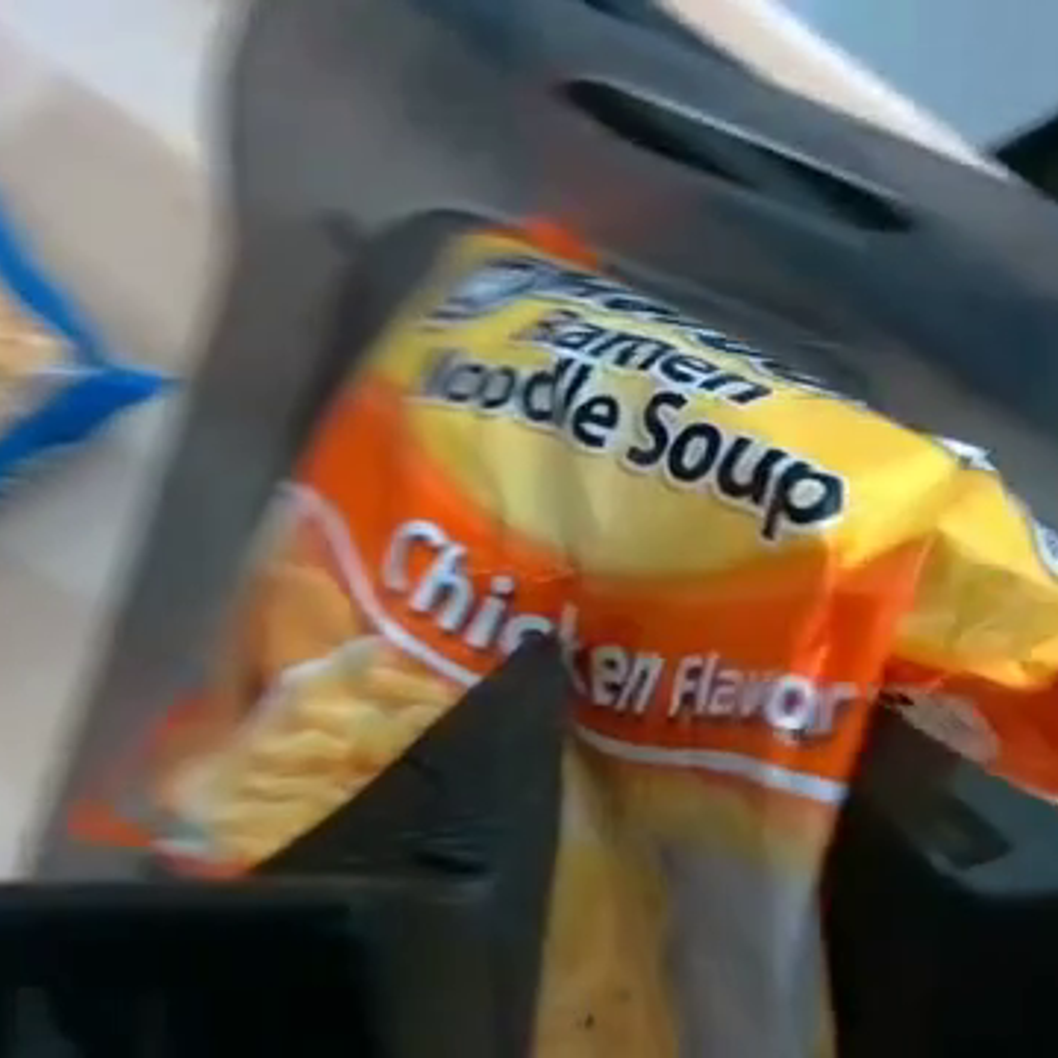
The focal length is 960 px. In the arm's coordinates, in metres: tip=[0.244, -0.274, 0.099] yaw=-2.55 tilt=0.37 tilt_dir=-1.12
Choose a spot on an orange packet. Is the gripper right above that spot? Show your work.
Orange packet: at (645, 677)
Spot straight below the gripper: (671, 685)
Offset right in the image ≈ -0.005 m
Offset up in the image ≈ 0.005 m
Image right, in the arm's axes = (cos(yaw), sin(yaw)) = (cos(-2.55), sin(-2.55)) = (-0.830, -0.558)
Image up, in the arm's axes = (-sin(yaw), cos(yaw)) = (0.558, -0.830)
Move = offset right × image right + offset up × image up = -0.005 × (-0.830, -0.558) + 0.005 × (0.558, -0.830) = (0.007, -0.001) m
Target = tip + move = (0.244, -0.274) + (0.007, -0.001) = (0.251, -0.275) m
Distance to move = √(0.007² + (-0.001)²) = 0.007 m
Lined up (within 0.02 m)? 0.007 < 0.02, so yes
